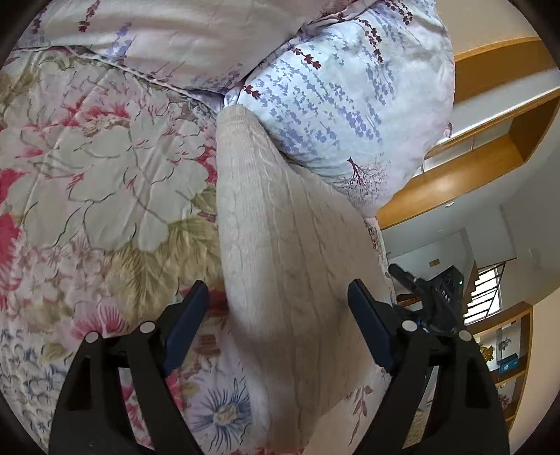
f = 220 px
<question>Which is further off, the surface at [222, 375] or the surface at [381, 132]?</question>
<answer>The surface at [381, 132]</answer>
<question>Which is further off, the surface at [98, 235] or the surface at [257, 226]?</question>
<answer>The surface at [257, 226]</answer>
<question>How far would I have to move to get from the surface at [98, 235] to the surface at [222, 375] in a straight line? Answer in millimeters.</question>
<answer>Approx. 99 mm</answer>
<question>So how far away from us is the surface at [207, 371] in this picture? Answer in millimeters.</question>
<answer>Approx. 93 mm</answer>
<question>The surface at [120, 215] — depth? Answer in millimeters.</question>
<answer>Approx. 89 mm</answer>
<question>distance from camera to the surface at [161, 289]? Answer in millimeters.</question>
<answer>Approx. 95 mm</answer>
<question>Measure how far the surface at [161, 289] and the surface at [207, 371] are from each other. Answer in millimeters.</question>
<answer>Approx. 51 mm</answer>
